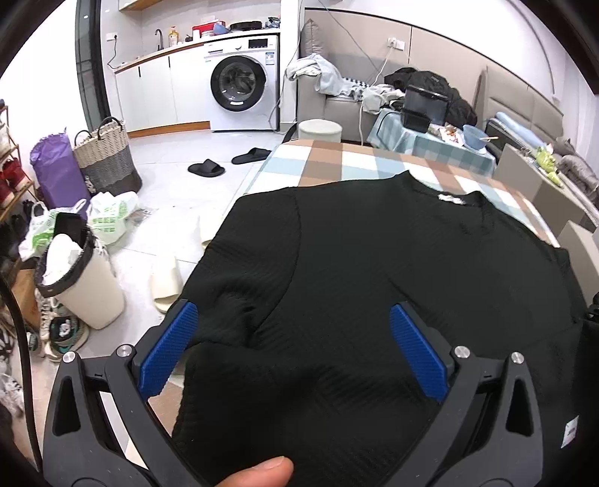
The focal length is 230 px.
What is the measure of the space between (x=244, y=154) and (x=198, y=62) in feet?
4.242

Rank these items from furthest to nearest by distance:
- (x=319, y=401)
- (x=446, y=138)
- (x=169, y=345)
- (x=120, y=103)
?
(x=120, y=103) > (x=446, y=138) > (x=319, y=401) > (x=169, y=345)

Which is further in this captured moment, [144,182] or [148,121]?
[148,121]

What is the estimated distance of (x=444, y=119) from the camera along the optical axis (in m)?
1.074

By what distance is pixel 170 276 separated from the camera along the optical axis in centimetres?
85.6

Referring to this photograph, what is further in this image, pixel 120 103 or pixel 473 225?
pixel 120 103

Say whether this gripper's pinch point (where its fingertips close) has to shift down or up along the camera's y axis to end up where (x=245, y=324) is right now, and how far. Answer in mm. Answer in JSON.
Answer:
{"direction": "down", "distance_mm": 61}

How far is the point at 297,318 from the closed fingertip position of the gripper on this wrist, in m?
0.123

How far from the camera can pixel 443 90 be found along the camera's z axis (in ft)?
4.631

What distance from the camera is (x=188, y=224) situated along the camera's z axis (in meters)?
1.184

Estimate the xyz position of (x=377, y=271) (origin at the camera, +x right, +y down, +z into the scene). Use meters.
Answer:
(0.111, 0.051, 0.283)

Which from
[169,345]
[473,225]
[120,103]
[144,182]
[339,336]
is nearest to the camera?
[169,345]

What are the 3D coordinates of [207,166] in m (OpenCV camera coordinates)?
(-0.629, -0.493, 1.569)

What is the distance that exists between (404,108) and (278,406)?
1.603 meters

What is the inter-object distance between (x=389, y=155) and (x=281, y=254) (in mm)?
438

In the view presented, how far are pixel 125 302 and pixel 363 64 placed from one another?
2916 millimetres

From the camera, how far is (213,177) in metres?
1.537

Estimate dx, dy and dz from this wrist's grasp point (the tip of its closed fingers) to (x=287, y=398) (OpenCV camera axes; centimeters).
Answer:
(-0.5, 11.5, 3.7)

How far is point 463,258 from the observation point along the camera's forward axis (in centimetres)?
29.4

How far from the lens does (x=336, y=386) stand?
17.7 centimetres

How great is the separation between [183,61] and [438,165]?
2577mm

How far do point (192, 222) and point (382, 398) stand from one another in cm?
123.3

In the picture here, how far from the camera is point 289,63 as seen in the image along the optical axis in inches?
70.90

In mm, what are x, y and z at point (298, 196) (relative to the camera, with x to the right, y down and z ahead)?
(10, -63, 395)

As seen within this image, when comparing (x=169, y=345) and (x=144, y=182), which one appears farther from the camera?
(x=144, y=182)

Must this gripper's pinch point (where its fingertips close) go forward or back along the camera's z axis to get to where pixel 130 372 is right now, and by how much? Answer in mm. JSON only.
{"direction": "back", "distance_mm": 76}

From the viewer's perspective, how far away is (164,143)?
6.951 feet
